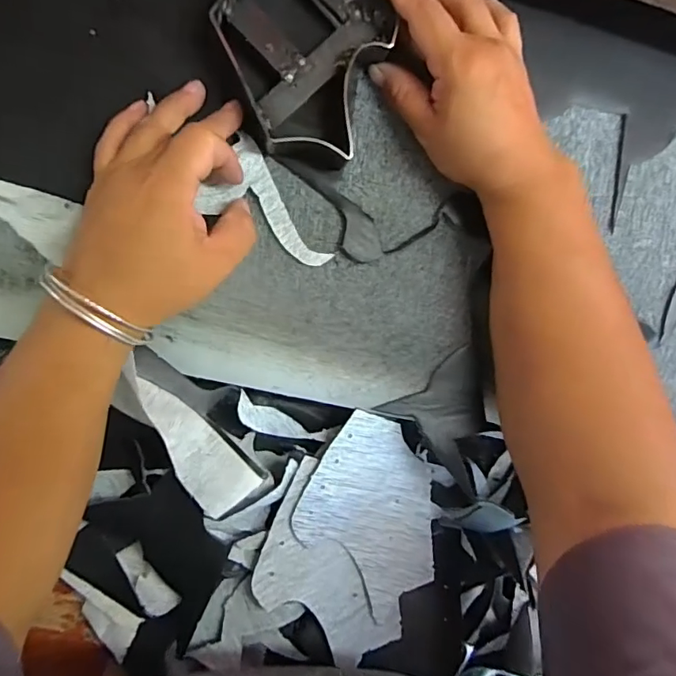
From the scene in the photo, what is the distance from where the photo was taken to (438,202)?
1.141ft

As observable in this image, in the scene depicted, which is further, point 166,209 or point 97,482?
point 97,482

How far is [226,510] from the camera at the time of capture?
0.33 metres

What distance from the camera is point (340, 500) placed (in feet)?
1.18

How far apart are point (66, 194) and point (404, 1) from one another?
9.14 inches

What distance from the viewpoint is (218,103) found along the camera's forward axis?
1.029 ft

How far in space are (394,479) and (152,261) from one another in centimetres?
22.6

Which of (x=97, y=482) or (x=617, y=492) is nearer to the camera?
(x=617, y=492)

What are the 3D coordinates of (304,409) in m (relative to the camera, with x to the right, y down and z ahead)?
(-0.025, 0.053, 0.378)

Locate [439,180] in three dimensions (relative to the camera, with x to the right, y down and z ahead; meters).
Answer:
(0.070, -0.109, 0.347)

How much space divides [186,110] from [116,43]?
0.193 feet

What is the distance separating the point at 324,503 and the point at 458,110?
0.27 m

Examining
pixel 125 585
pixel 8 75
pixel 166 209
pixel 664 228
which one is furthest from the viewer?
pixel 664 228

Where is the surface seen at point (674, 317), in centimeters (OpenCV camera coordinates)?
(25.4, -1.6, 38.3)

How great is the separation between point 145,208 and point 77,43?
0.13 meters

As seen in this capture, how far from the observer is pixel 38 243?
30.5cm

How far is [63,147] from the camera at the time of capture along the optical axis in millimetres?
303

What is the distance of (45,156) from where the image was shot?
0.30 meters

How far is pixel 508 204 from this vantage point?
302mm

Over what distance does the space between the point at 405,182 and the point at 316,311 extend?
4.23 inches

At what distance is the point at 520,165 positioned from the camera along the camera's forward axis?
290 mm

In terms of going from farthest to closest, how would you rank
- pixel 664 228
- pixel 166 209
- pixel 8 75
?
pixel 664 228, pixel 8 75, pixel 166 209
